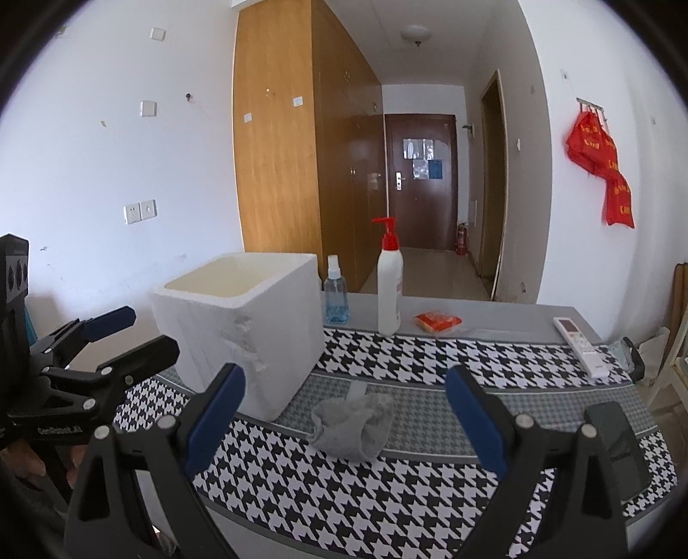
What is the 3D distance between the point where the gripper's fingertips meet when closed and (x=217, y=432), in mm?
72

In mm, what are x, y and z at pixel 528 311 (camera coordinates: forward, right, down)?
(462, 393, 39)

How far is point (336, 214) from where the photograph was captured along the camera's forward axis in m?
1.674

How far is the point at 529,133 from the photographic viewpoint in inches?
40.10

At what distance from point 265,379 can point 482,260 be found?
272.6 cm

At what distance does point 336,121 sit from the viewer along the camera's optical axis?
4.892 feet

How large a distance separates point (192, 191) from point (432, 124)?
318.3 centimetres

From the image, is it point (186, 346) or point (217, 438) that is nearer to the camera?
point (217, 438)

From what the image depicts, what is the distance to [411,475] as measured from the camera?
0.201 m

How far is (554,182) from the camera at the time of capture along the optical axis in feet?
2.836

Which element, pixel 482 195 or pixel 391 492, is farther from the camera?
pixel 482 195

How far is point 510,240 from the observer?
1.585 metres

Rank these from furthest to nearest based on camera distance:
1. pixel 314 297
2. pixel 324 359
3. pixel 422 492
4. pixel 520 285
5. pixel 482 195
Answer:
pixel 482 195
pixel 520 285
pixel 324 359
pixel 314 297
pixel 422 492

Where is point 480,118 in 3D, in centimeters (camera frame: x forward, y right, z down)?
(199.6, 140.2, -179.2)

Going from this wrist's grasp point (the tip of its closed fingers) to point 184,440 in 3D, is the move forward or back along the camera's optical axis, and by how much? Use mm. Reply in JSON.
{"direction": "back", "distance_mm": 70}

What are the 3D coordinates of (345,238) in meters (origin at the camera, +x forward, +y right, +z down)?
(1.893, 0.009, -0.394)

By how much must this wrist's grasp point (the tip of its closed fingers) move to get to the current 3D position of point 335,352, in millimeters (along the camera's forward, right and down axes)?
(271, -14, 55)

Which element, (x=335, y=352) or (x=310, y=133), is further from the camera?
(x=310, y=133)

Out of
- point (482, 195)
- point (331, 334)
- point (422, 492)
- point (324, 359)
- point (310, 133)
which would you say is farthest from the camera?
point (482, 195)

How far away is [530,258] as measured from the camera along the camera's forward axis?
4.003 ft

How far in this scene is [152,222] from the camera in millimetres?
947

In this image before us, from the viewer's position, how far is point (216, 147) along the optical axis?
123.0 centimetres

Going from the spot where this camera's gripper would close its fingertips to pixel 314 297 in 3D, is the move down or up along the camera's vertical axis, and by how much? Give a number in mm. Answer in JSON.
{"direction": "up", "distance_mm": 30}

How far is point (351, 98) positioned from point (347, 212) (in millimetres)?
987

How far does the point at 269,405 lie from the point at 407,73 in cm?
367.9

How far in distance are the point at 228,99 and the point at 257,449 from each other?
5.883ft

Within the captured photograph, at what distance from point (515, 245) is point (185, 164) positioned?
2.035 meters
